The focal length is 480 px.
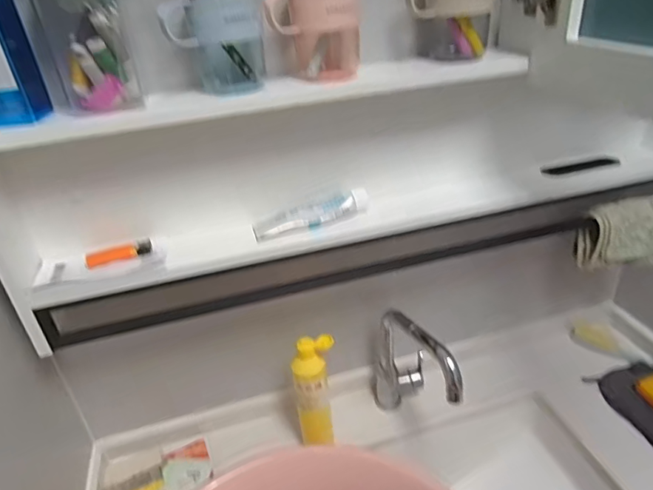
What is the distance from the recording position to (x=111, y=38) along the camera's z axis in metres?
0.496

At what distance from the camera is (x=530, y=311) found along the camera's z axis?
1.018m

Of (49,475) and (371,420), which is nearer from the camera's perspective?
(49,475)

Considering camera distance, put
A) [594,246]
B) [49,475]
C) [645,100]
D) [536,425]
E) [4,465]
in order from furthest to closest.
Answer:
[536,425] > [594,246] > [49,475] > [4,465] > [645,100]

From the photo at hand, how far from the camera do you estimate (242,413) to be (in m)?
0.856

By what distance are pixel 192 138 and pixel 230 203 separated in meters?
0.101

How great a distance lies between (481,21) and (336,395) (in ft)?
2.232

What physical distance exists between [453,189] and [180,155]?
0.402m

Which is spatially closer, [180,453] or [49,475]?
[49,475]

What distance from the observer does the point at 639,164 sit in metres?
0.804

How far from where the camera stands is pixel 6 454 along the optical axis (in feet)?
1.879

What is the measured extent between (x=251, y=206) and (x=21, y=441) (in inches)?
16.49

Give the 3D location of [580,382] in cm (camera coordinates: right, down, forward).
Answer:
(46.9, 25.3, 88.5)

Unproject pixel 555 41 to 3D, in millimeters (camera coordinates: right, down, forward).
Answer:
(264, -235, 549)

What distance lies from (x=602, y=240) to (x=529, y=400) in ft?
1.060

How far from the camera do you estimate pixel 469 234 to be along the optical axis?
0.803 meters

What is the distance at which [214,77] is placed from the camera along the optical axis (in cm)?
55.9

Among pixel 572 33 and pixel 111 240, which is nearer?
pixel 572 33

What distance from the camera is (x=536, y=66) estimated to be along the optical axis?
23.08 inches

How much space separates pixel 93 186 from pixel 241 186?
0.189m

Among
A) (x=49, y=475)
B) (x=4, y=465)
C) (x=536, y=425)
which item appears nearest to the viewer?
(x=4, y=465)

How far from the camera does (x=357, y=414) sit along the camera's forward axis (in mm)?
906

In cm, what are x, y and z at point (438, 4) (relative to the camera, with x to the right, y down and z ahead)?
(13.8, -29.7, 58.6)
